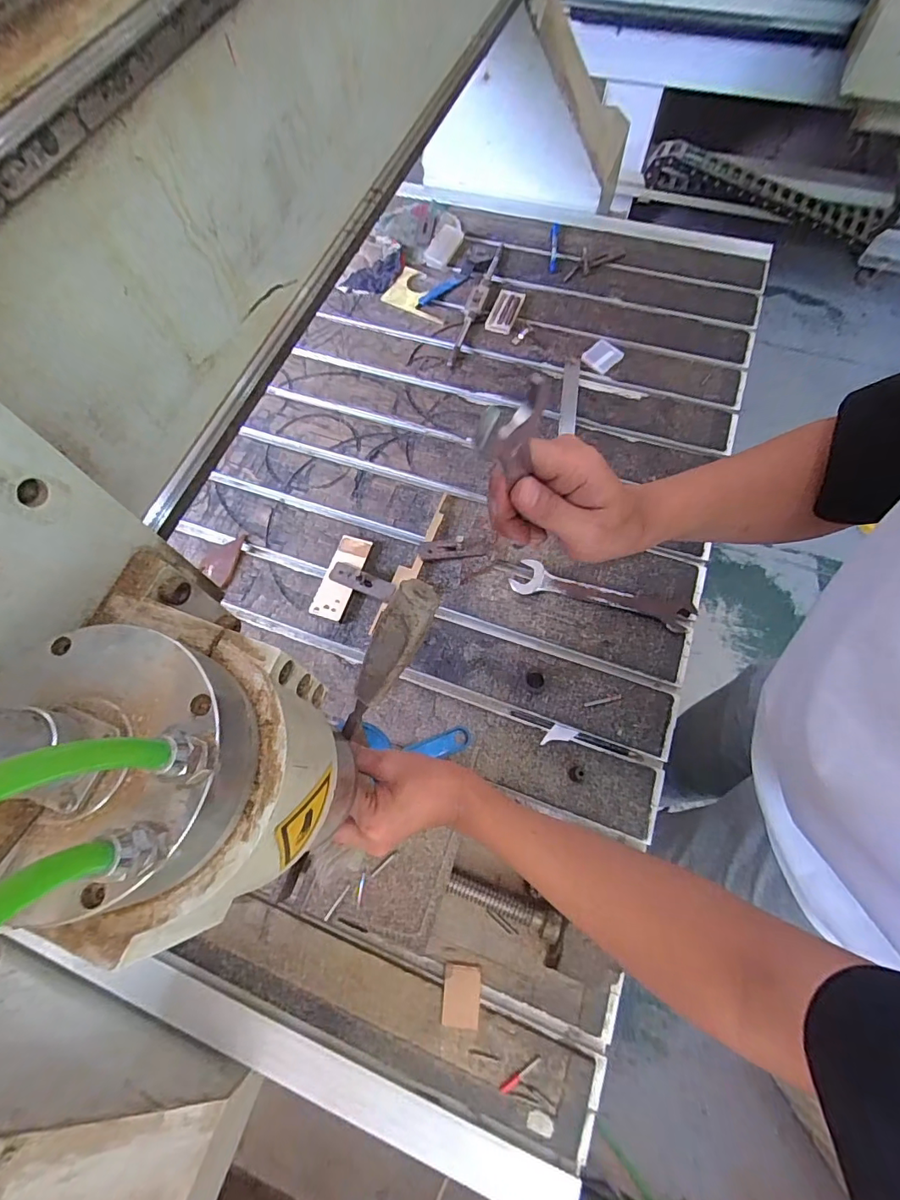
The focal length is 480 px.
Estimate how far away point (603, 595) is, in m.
0.68
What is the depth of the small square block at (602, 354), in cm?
85.8
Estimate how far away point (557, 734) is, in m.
0.62
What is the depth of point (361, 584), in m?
0.69
